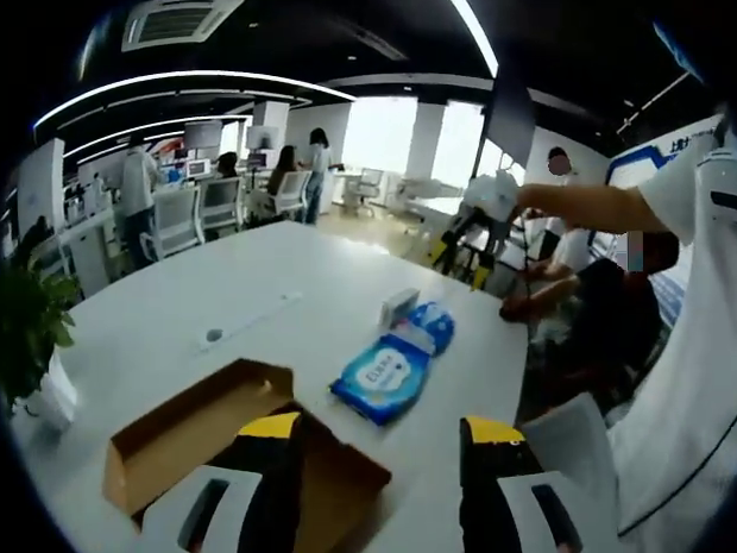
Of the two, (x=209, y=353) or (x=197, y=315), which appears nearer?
(x=209, y=353)

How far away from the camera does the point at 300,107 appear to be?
5.022 meters

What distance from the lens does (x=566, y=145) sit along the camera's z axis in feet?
9.074

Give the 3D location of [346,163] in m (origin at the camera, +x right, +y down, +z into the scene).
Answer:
(-0.485, -2.403, 4.958)

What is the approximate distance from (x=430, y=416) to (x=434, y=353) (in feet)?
0.540

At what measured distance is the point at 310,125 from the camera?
16.485ft

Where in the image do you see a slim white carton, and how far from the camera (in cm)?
(398, 307), 55.8 cm

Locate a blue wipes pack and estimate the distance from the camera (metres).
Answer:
(382, 378), 0.395 metres

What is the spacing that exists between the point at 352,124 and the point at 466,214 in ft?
17.390

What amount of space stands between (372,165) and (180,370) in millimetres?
5005

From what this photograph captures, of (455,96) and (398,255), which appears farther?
(455,96)

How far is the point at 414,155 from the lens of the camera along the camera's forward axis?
4.329 metres

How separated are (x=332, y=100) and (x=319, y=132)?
8.754 feet

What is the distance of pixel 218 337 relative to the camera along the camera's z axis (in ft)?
1.545

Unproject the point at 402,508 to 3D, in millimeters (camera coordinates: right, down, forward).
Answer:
(40, 302, 224)

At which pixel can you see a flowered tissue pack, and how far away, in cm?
(432, 328), 51.6 cm

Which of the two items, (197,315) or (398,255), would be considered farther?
(398,255)

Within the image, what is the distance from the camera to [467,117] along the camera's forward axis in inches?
142.67

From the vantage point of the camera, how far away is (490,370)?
478mm

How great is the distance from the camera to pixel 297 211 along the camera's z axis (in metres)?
3.373
